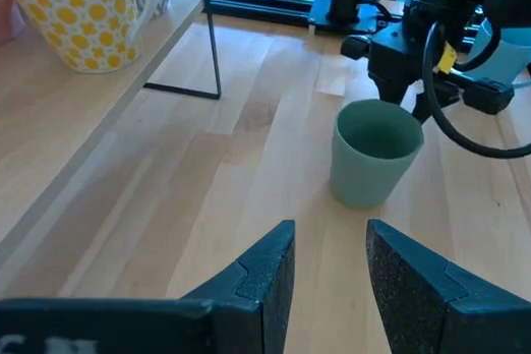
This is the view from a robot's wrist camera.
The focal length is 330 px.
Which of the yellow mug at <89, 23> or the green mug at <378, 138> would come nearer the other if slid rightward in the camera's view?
the yellow mug
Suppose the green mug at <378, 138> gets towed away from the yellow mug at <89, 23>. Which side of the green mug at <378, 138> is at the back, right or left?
left
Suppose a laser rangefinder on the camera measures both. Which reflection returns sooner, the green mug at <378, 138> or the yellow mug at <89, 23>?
the yellow mug
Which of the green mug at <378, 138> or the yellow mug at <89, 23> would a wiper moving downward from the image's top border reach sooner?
the yellow mug
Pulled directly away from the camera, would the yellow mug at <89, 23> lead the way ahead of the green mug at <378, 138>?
no
